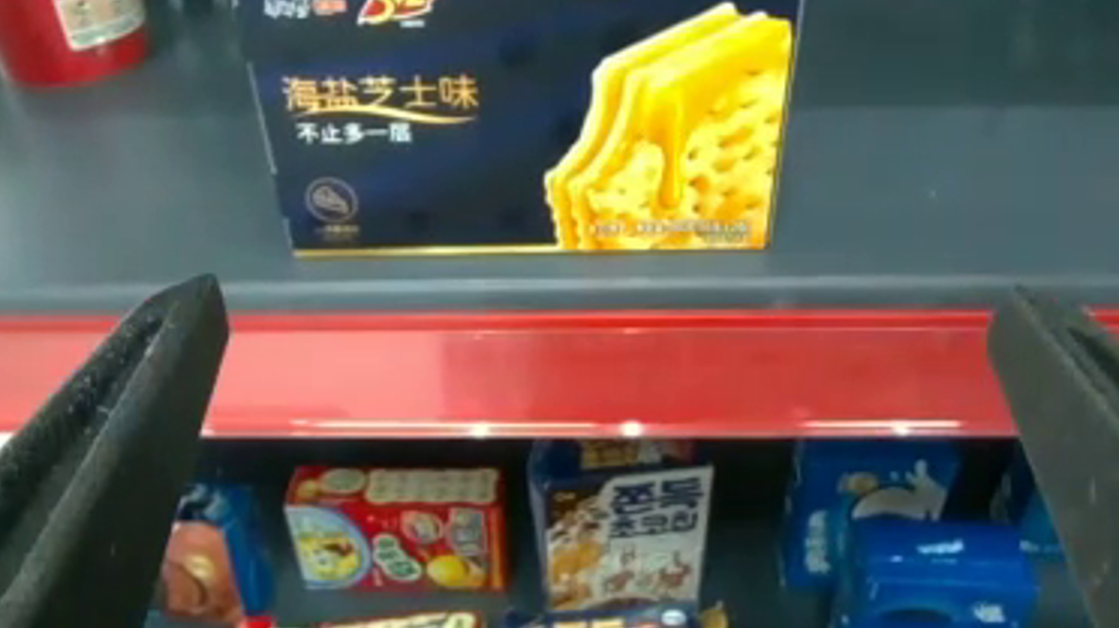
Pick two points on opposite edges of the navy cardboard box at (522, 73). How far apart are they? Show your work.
True size ≈ 16.1 cm
Opposite edges: (253, 78), (791, 70)
Size in pixels = √((791 - 253)² + (78 - 70)²) = 538 px
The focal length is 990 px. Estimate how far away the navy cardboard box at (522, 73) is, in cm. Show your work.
Distance from the camera = focal length × true size / size in pixels = 990 × 16.1 / 538 = 29.6 cm
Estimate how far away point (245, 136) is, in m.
0.398
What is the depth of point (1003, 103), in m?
0.388
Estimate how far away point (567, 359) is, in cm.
31.4
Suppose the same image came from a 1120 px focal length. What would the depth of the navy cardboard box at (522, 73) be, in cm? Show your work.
Distance from the camera = focal length × true size / size in pixels = 1120 × 16.1 / 538 = 33.5 cm
